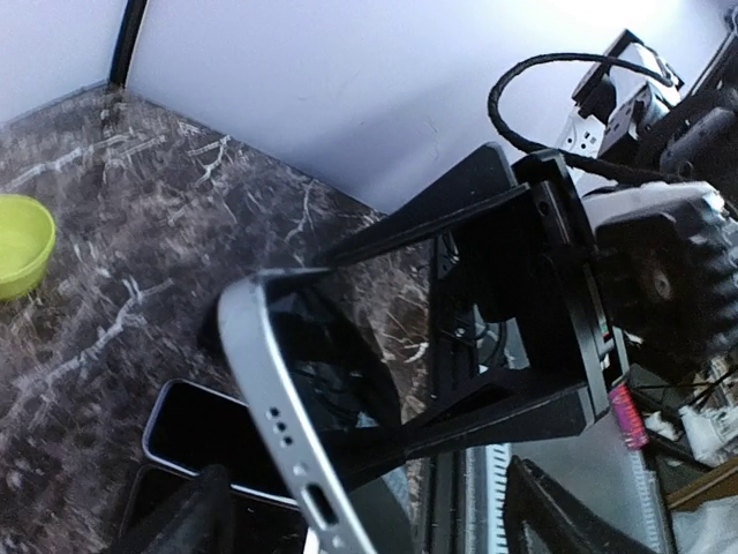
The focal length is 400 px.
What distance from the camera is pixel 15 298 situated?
0.27m

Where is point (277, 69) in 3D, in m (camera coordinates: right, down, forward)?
(-0.149, -0.376, 0.635)

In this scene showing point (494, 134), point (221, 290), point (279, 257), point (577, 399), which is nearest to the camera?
point (577, 399)

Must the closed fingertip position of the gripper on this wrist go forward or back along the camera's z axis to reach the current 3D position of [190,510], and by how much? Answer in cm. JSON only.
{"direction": "back", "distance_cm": 2.4}

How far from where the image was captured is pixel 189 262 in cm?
41.4

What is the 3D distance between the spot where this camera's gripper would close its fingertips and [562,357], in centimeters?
9.0

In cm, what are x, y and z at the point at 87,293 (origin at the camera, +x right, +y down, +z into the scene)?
(-26.4, 1.4, 32.0)

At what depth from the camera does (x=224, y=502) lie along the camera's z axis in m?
0.08

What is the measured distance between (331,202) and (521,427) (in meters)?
0.56

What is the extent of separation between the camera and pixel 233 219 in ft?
1.64

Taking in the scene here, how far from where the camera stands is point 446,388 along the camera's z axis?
0.47 m

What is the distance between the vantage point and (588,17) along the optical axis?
48.8cm

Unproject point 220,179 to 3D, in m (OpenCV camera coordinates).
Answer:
(-0.205, -0.147, 0.548)

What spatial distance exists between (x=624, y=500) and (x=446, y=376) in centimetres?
38.2

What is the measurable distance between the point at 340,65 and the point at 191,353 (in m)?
0.53

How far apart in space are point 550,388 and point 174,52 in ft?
2.69

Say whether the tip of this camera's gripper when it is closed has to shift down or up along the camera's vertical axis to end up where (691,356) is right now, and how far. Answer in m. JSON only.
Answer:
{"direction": "up", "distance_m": 0.035}

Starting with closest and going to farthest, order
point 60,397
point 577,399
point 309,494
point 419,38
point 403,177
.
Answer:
1. point 309,494
2. point 577,399
3. point 60,397
4. point 419,38
5. point 403,177

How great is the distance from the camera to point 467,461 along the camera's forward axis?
397 millimetres

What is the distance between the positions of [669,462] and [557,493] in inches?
34.68

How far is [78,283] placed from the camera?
32.2 cm

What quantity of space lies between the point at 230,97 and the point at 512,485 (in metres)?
0.77

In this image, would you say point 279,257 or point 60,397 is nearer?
point 60,397

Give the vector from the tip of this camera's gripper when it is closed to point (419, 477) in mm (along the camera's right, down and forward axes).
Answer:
(57, 143, 266)

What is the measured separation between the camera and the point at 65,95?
0.53 meters

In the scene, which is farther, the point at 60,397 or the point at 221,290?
the point at 221,290

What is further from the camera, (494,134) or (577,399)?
(494,134)
